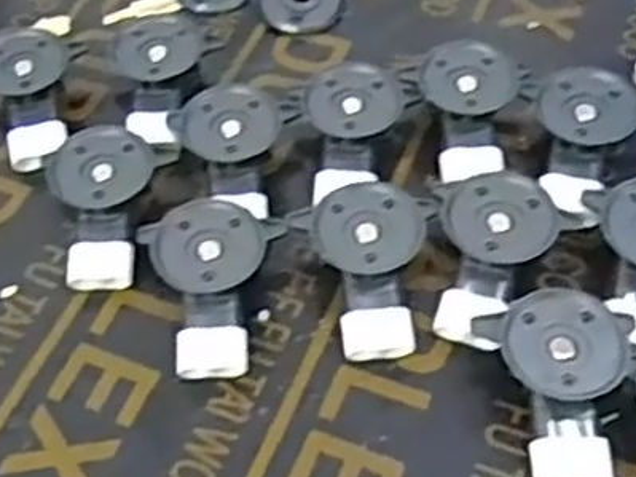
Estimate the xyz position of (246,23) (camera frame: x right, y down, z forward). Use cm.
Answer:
(-3.7, -11.1, 51.0)

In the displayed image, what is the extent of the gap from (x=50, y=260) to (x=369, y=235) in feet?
0.442

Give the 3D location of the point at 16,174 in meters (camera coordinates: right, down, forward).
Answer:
(-0.136, -0.029, 0.443)

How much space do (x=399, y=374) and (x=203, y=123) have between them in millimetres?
136

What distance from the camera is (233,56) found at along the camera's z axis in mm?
495

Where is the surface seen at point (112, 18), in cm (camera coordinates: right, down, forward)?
(-10.7, -11.5, 51.2)

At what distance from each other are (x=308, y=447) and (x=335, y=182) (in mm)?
116

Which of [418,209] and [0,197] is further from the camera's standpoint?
[0,197]

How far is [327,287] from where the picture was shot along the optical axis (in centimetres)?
40.2

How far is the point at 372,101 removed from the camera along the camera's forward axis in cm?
42.9

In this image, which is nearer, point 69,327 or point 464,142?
point 69,327

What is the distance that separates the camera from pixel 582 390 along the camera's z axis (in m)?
0.344

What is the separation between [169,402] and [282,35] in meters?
0.214

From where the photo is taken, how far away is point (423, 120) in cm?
46.2

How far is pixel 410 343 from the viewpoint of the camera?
37.5 cm

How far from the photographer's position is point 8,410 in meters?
0.370

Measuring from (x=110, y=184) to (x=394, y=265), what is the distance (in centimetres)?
12.2

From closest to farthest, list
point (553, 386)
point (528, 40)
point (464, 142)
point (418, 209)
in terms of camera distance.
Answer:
point (553, 386) → point (418, 209) → point (464, 142) → point (528, 40)

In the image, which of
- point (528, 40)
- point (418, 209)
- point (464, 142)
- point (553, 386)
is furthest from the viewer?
point (528, 40)

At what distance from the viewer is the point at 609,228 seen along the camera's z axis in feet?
1.255

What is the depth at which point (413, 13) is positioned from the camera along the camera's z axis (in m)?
0.507

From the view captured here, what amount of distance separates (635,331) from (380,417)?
0.326ft

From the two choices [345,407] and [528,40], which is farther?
[528,40]
